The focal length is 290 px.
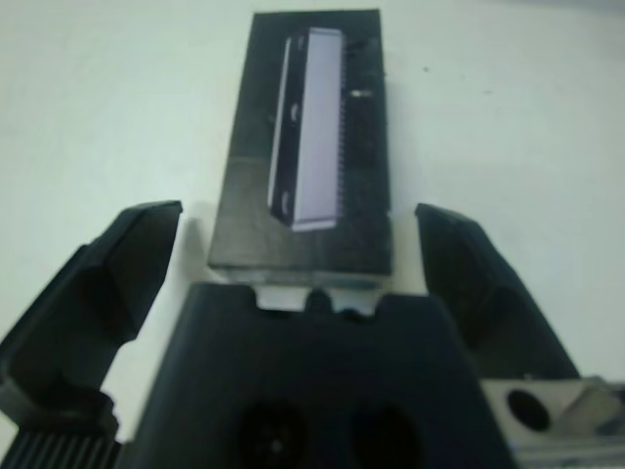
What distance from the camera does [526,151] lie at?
0.125 metres

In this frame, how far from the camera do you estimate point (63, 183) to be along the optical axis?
13.4 centimetres

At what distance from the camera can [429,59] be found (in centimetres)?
14.9

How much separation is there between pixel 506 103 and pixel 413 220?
0.261 feet

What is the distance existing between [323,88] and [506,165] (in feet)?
0.278

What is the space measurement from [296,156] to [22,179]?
137 millimetres

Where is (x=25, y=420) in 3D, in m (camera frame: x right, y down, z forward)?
(-0.049, 0.033, 0.049)

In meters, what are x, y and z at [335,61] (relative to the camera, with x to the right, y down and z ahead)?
(0.015, -0.071, 0.117)

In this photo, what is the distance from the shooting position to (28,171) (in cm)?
13.8

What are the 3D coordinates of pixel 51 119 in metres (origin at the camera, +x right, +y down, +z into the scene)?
(-0.131, -0.062, 0.150)

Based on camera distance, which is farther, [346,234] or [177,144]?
[177,144]

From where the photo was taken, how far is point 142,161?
0.136 m

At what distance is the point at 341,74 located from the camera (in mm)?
114

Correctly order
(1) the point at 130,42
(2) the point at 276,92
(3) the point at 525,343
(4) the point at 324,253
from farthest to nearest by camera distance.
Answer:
(1) the point at 130,42 → (2) the point at 276,92 → (4) the point at 324,253 → (3) the point at 525,343

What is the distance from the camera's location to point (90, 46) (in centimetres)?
17.2

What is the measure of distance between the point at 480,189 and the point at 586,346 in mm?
66

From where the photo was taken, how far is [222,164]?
13.2 centimetres

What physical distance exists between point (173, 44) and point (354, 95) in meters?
0.124

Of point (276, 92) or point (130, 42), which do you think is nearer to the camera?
point (276, 92)

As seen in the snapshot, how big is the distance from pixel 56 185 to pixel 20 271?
0.137 feet

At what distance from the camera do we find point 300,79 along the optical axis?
115 mm

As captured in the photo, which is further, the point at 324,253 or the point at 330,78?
the point at 330,78

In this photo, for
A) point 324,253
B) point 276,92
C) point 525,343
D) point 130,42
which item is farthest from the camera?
point 130,42
